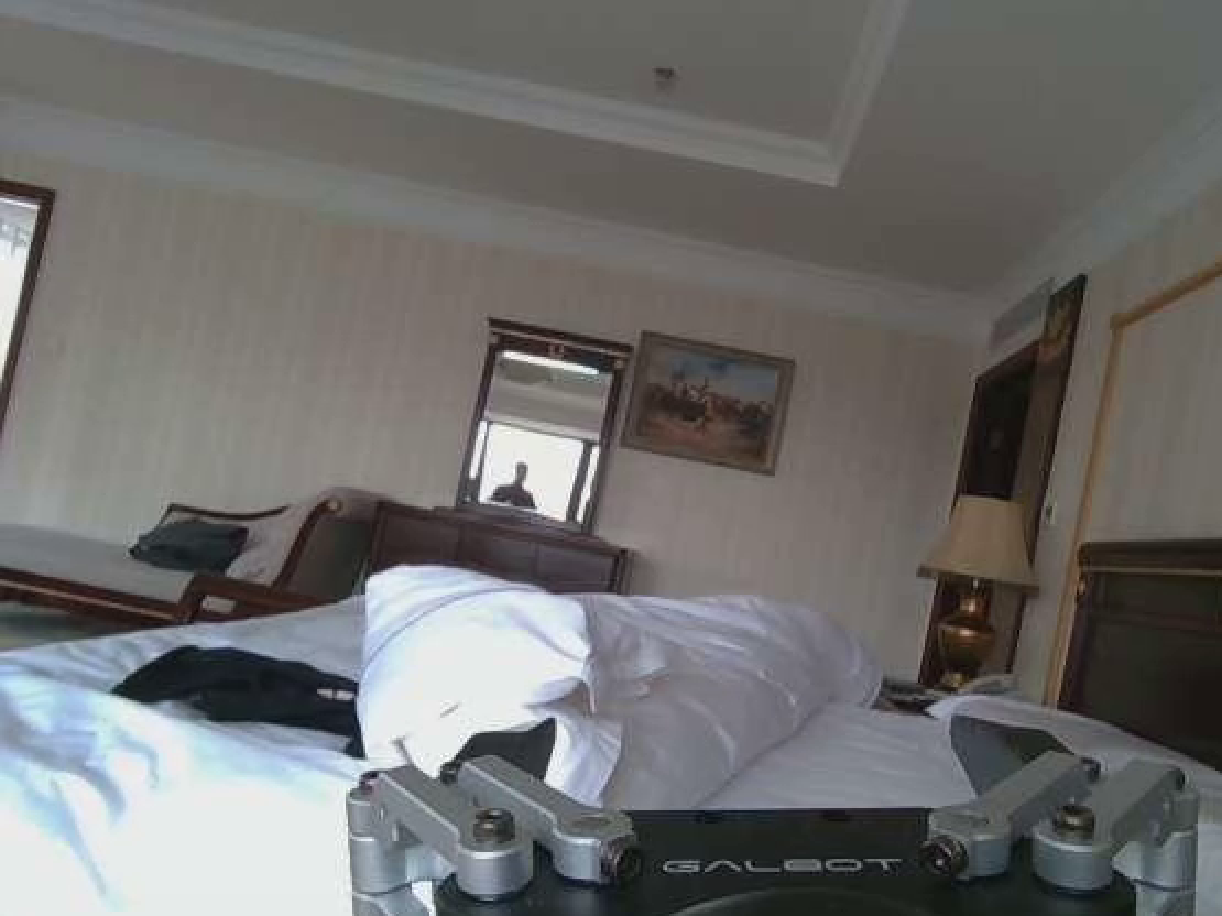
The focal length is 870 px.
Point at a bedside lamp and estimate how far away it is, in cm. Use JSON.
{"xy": [980, 547], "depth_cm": 307.3}
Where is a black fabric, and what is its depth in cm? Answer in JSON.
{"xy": [192, 544], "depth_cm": 383.9}
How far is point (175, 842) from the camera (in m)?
0.754
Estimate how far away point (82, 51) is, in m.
3.658
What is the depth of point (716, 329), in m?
4.475
